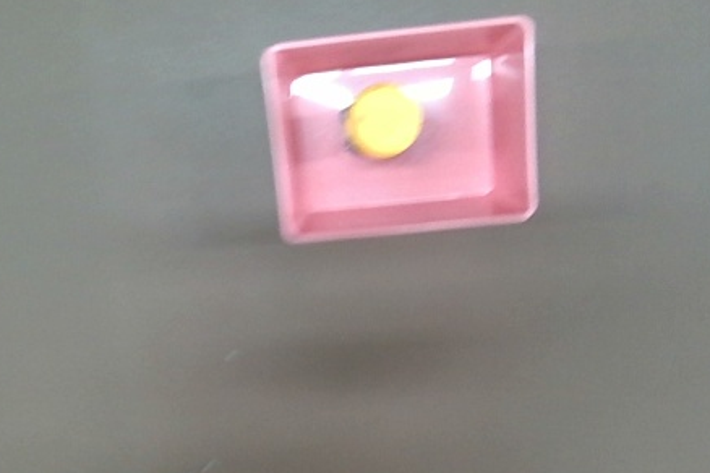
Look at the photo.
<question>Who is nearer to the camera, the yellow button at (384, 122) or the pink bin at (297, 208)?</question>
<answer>the yellow button</answer>
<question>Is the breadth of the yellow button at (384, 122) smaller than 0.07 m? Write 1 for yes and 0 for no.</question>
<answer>1</answer>
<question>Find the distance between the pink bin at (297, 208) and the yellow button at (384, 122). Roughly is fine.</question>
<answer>9 cm</answer>
